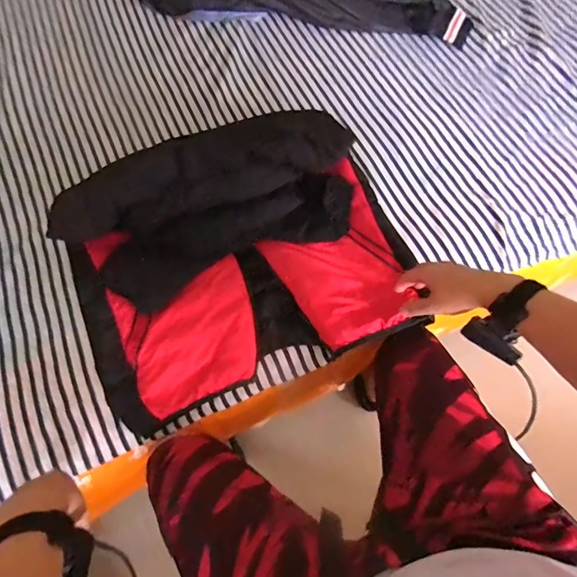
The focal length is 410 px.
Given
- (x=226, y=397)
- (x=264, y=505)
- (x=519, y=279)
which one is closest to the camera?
(x=519, y=279)

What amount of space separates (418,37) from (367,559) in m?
0.98

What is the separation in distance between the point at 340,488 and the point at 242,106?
2.893 feet

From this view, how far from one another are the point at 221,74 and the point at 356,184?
16.63 inches

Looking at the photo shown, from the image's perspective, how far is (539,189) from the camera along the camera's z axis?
74.3 centimetres

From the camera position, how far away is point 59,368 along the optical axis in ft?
2.07

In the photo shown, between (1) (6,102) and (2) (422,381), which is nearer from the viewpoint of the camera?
(2) (422,381)

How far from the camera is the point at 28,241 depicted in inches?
29.41

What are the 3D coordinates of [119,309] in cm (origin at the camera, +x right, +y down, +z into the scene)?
(-27.1, 3.4, 64.9)

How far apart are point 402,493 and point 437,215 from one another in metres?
0.47

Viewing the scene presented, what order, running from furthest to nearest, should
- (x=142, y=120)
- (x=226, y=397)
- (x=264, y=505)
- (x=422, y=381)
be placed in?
(x=142, y=120) > (x=226, y=397) > (x=422, y=381) > (x=264, y=505)

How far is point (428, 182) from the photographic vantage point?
747 mm

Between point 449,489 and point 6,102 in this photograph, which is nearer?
point 449,489

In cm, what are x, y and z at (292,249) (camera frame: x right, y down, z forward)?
(0.6, -6.3, 65.6)

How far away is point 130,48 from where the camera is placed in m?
0.91

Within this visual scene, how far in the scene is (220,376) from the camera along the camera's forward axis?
23.03 inches

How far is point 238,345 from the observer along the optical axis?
616 mm

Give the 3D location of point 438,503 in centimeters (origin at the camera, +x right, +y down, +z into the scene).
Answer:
(17.5, 25.1, 47.4)

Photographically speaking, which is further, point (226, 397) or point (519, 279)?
point (226, 397)

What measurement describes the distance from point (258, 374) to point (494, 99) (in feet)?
2.42

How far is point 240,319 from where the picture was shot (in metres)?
0.63

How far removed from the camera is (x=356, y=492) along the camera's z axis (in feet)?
3.11

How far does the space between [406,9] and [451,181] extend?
42.1 centimetres
